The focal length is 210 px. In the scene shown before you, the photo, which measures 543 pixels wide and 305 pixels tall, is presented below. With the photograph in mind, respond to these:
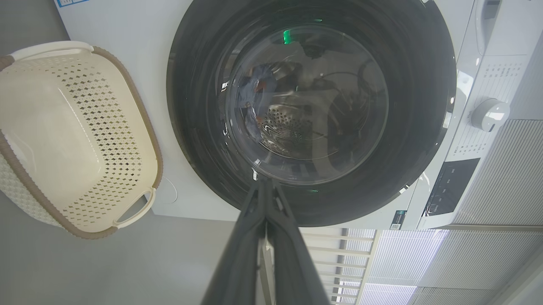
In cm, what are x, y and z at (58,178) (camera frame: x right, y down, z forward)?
(-42.0, 6.2, 38.9)

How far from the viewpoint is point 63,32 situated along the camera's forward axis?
0.390 meters

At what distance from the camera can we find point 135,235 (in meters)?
0.557

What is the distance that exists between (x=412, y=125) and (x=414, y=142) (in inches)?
1.15

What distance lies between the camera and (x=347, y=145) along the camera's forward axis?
16.36 inches

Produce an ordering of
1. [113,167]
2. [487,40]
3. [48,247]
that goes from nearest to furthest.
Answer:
1. [487,40]
2. [48,247]
3. [113,167]

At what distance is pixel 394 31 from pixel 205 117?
329 millimetres

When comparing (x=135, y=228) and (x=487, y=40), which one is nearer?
(x=487, y=40)

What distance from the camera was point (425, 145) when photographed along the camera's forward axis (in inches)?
12.84

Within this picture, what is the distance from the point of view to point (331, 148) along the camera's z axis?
0.432 metres

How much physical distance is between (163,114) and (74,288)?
39.3 centimetres

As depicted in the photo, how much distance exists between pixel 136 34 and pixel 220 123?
0.217 m

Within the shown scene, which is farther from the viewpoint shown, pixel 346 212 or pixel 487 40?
pixel 346 212

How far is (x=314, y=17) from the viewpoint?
32.3 centimetres

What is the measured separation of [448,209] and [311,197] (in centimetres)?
28.9

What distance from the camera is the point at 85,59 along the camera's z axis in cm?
34.0

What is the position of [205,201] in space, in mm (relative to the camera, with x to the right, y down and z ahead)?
(-175, 139, 536)

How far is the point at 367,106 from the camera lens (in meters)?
0.377

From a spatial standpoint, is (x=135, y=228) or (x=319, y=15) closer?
(x=319, y=15)

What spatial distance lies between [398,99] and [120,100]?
0.520 m

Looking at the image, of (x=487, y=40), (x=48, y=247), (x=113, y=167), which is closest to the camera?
(x=487, y=40)

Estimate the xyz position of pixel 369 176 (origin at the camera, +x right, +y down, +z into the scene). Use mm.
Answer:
(182, 55, 393)

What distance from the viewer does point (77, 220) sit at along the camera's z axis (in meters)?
0.350
